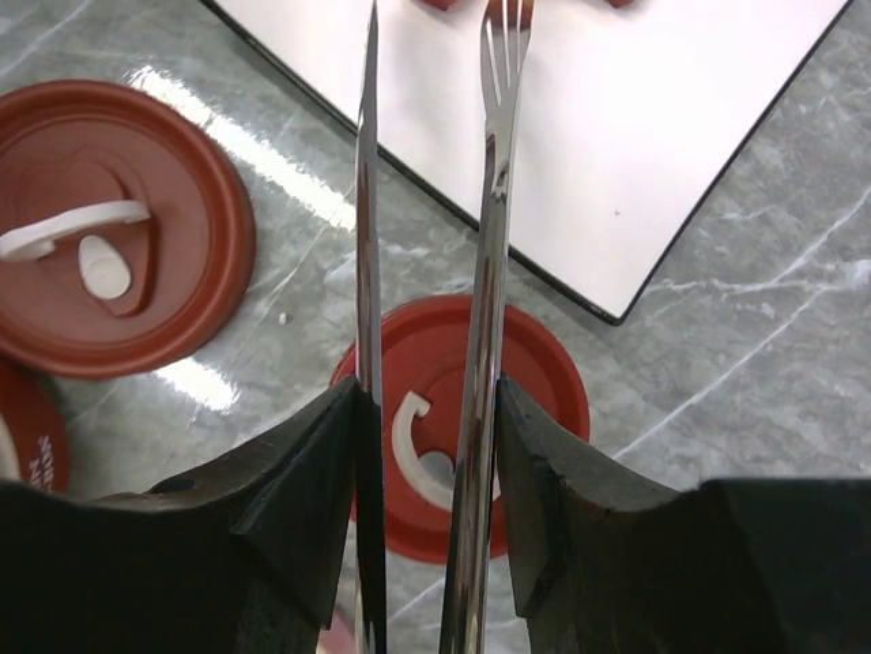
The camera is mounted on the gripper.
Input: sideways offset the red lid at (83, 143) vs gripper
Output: 13.4 cm left
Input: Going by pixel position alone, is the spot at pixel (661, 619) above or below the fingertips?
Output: Below
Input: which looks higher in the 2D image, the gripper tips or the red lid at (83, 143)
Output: The red lid at (83, 143)
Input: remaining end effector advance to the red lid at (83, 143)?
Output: Approx. 10.0 cm
